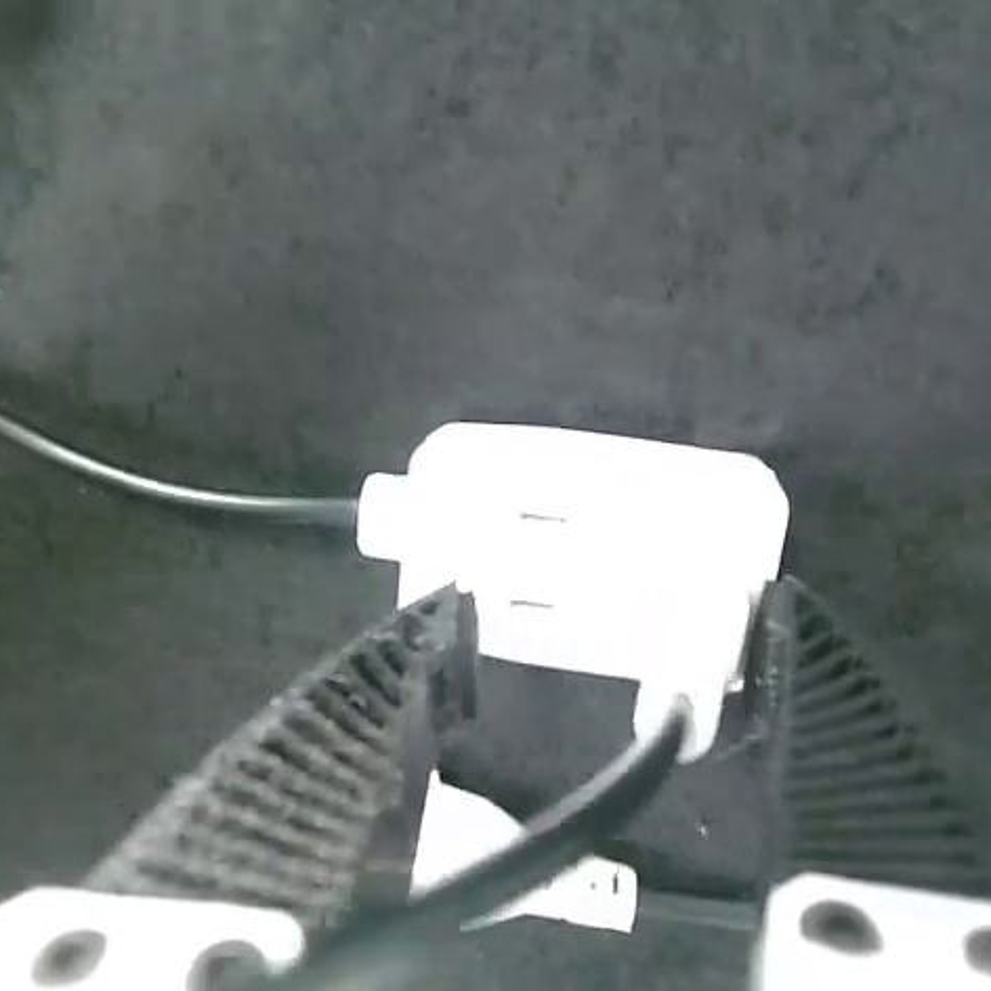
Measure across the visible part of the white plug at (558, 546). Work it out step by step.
True span ≈ 5.8 cm
Opposite edges: (372, 474), (750, 620)
Span in pixels = √((750 - 372)² + (620 - 474)²) = 405 px
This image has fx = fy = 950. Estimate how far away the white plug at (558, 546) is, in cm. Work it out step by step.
Depth = focal length · true span / span in pixels = 950 · 5.8 / 405 = 13.6 cm
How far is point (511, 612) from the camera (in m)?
0.13
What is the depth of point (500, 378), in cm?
13.7
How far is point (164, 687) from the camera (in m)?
0.15
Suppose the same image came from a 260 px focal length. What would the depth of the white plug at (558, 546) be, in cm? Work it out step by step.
Depth = focal length · true span / span in pixels = 260 · 5.8 / 405 = 3.7 cm
